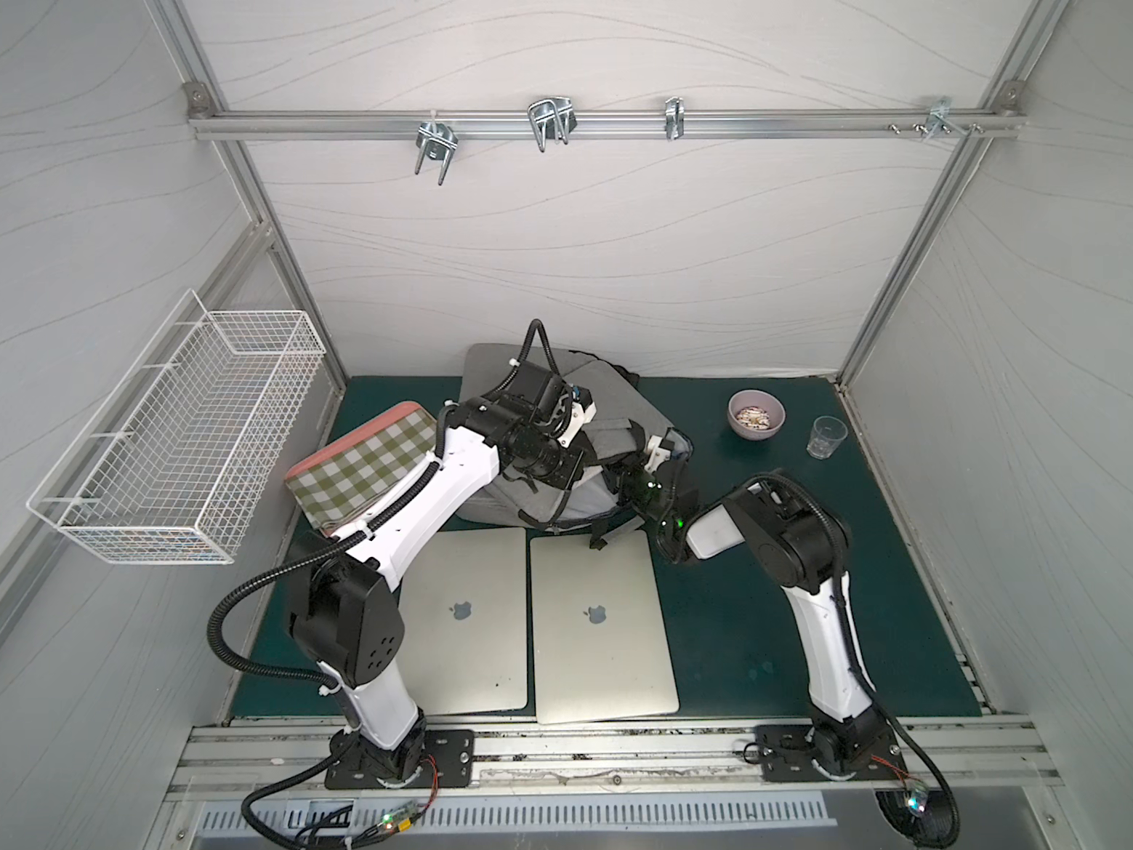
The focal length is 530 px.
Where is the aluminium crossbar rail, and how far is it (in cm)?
(198, 125), 78.3 cm
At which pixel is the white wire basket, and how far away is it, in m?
(174, 464), 0.697 m
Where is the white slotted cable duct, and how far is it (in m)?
(512, 816), 0.718 m
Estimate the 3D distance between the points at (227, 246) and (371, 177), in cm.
26.1
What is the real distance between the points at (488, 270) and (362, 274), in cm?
23.9
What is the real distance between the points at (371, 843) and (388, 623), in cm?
42.8
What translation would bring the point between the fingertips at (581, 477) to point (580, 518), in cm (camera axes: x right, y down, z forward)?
-0.1, 8.0, 8.7
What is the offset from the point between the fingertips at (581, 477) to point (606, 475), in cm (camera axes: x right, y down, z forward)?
4.6, 0.8, 12.3
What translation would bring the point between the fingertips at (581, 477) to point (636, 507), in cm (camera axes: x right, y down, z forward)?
9.6, 5.9, 8.0
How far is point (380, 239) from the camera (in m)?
1.00
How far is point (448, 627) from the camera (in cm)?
87.1
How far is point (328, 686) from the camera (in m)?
0.52
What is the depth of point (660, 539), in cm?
85.7
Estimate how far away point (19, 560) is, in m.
0.52
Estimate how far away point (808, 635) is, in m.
0.64
